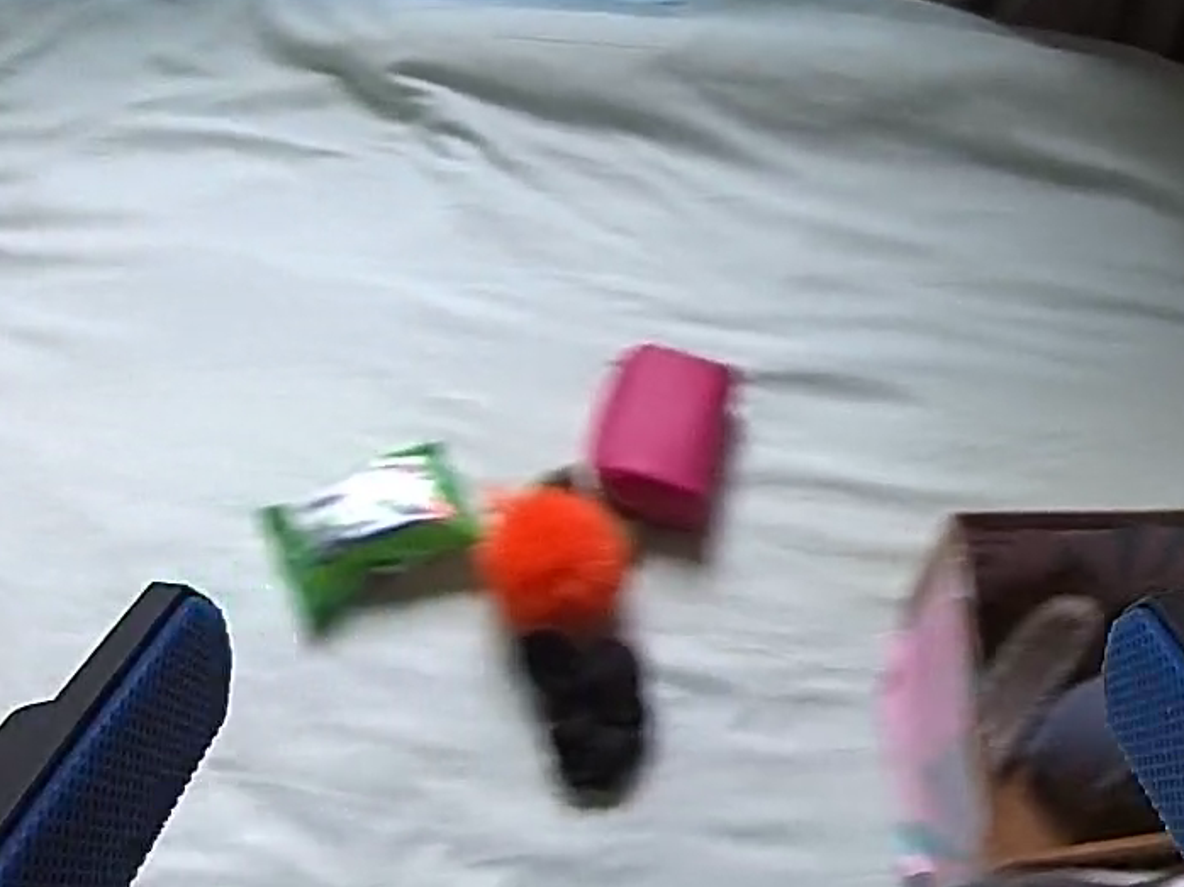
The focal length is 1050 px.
<question>A mislabeled point sits on the green packet at pixel (367, 528) although it was supposed to mark the black scrunchie. Is the mistake an offset to the left or right?
(A) left
(B) right</question>
<answer>(A)</answer>
<question>Between the orange pompom and the green packet at pixel (367, 528), which has the larger pixel column number, counting from the image's left edge: the orange pompom or the green packet at pixel (367, 528)?
(A) the green packet
(B) the orange pompom</question>
<answer>(B)</answer>
